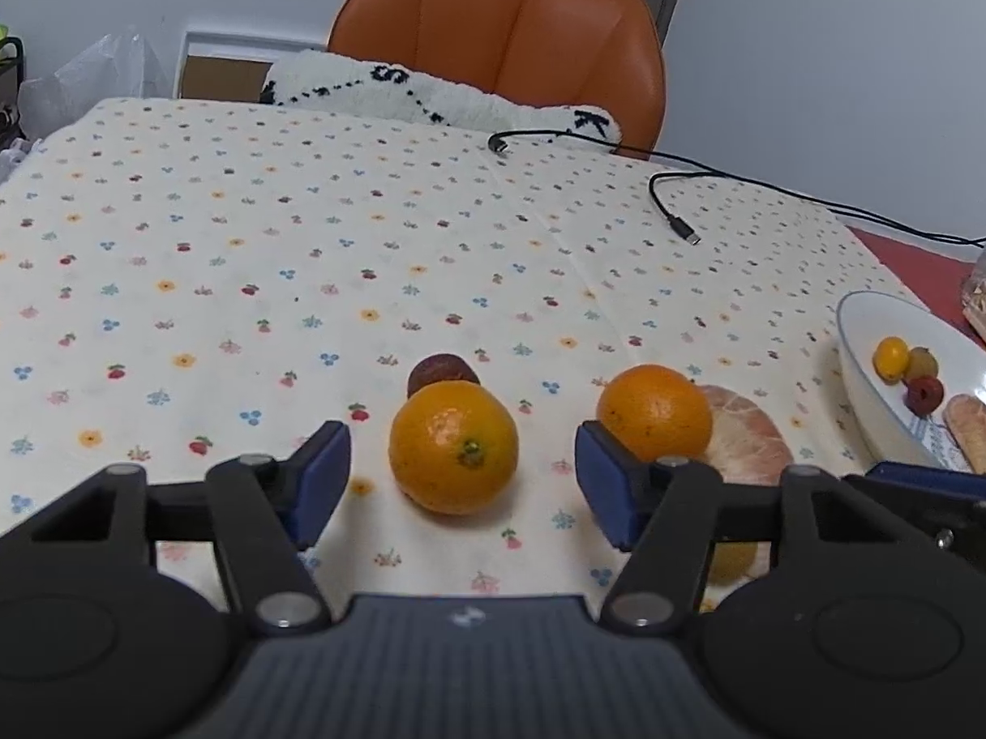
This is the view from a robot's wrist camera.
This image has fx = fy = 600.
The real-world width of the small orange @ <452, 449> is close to 1.5 in.
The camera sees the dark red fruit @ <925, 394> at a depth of 10.7 in.
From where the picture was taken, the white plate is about 12.4 in away.
